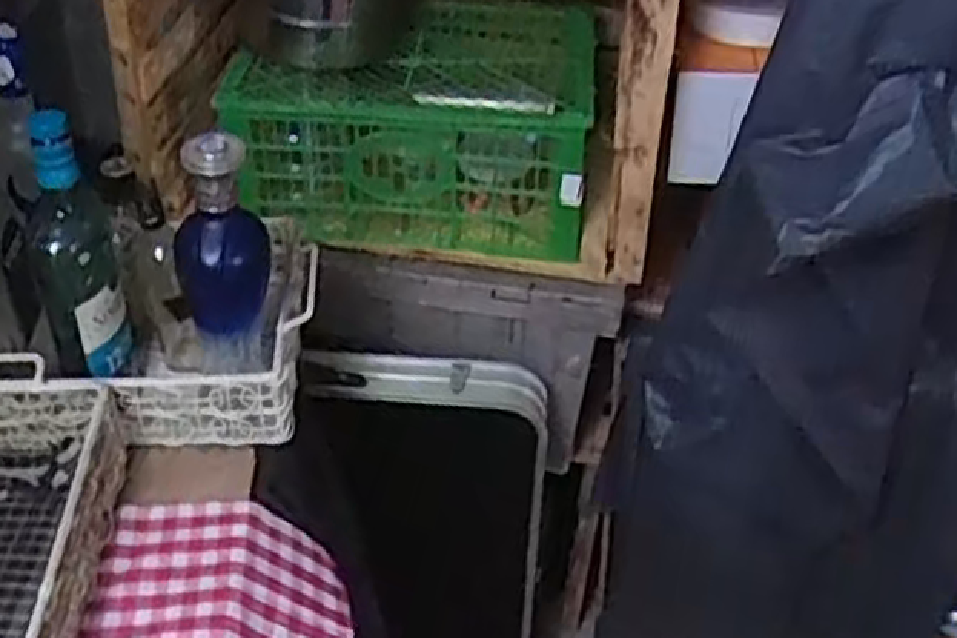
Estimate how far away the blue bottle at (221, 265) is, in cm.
89.6
